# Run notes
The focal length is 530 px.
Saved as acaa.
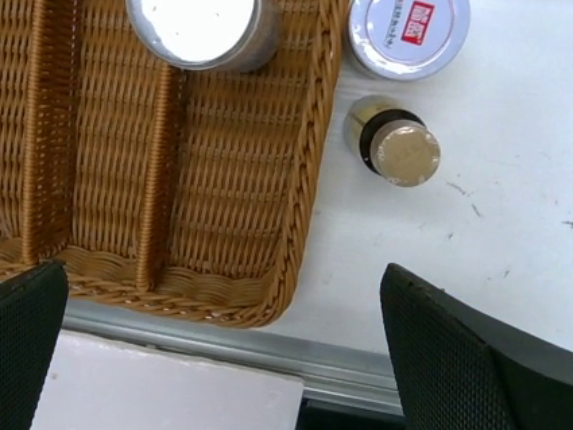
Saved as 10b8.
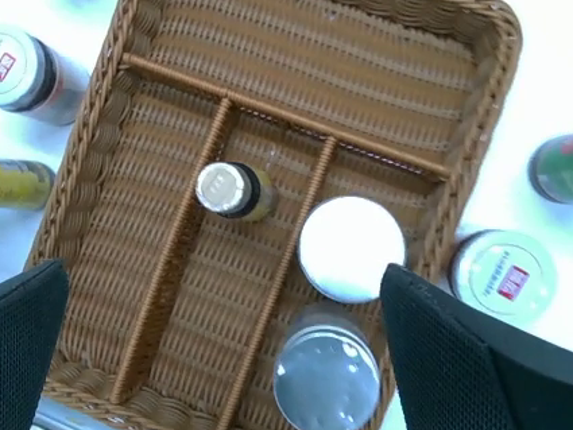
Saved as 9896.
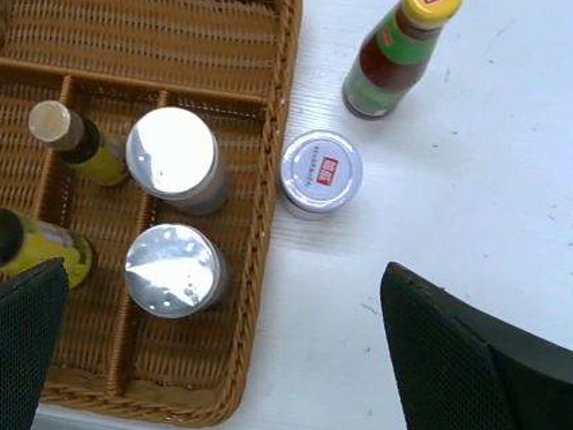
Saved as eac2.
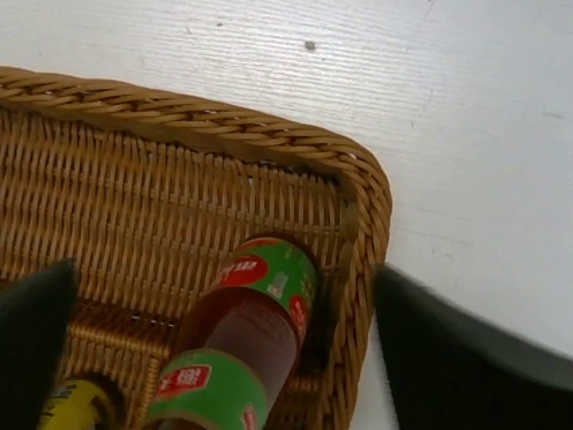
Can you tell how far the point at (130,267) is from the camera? About 32.2 cm.
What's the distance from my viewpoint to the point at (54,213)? About 32.2 cm.
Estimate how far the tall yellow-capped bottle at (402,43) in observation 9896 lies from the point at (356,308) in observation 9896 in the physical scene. About 23.6 cm.
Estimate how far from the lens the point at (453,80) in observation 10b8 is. About 43.0 cm.
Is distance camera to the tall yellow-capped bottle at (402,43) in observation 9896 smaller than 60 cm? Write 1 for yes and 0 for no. 1
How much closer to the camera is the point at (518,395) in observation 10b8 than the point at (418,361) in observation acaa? 4.1 cm.
